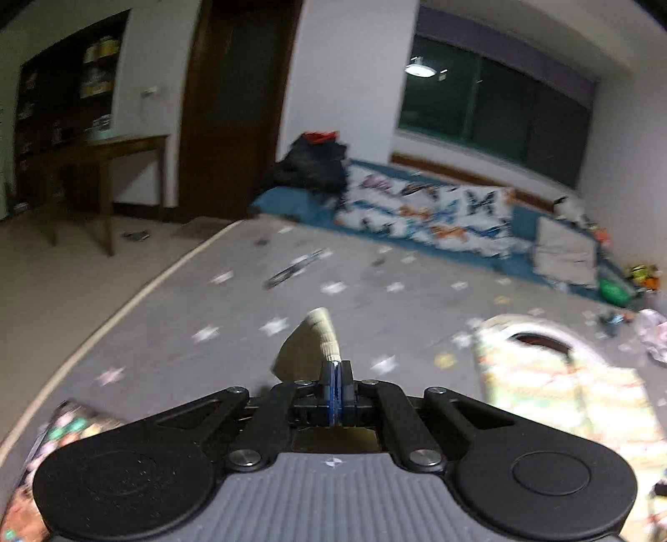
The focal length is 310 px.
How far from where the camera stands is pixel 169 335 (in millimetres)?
290

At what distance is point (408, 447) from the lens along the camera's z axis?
0.06 meters

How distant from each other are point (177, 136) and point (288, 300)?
2.32 m

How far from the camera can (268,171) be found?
57.36 inches

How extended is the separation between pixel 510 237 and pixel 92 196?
139.63 inches

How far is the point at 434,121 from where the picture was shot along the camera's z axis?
2.33 m

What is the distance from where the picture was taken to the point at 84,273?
4.808 ft

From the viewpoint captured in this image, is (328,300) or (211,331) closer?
(211,331)

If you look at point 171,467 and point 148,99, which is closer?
point 171,467

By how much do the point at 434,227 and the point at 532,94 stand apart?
1.94 m

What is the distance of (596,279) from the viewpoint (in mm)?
1667

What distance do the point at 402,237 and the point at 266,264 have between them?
1348 mm

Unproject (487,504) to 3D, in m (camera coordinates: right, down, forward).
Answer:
(0.028, 0.038, 0.042)

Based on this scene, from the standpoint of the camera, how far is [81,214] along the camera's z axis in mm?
2210

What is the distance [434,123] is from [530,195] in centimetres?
103.3

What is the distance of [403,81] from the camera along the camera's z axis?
1677mm

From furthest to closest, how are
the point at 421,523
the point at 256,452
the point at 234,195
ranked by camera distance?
the point at 234,195, the point at 256,452, the point at 421,523

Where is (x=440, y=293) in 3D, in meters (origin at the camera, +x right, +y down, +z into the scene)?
(0.166, -0.001, 0.476)

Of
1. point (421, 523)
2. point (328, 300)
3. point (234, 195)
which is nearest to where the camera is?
point (421, 523)

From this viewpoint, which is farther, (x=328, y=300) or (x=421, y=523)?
(x=328, y=300)

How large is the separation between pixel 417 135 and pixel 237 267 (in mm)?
2363

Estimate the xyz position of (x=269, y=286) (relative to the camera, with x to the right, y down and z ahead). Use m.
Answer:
(-0.088, -0.011, 0.410)

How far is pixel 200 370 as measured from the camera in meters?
0.26
